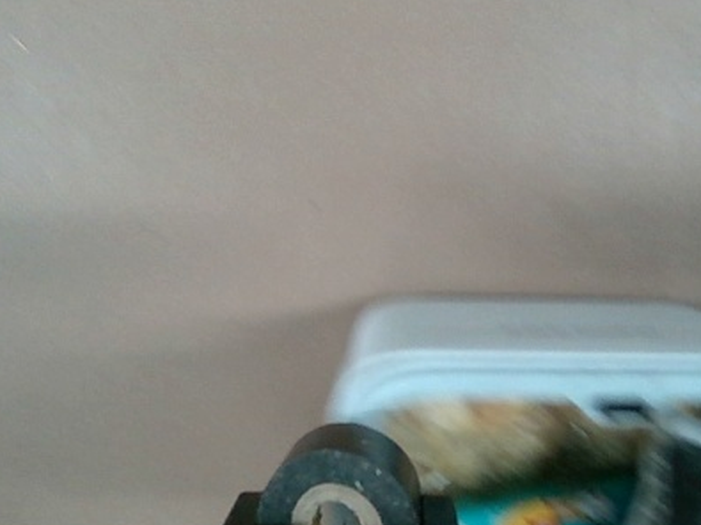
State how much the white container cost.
I can't tell its price from the photo.
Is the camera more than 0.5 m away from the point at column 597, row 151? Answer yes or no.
No
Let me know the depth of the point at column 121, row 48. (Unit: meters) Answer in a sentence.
The distance from the camera to the point at column 121, row 48 comes out to 0.28 m.
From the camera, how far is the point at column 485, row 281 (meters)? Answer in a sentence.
From the look of it, the point at column 485, row 281 is 0.28 m from the camera.
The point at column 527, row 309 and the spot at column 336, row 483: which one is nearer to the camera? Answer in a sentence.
For the point at column 527, row 309 versus the spot at column 336, row 483, closer to the camera is the spot at column 336, row 483.
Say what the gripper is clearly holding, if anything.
Nothing that can be clearly seen.
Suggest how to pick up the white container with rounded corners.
Grip opposite sides gently, keeping it level.
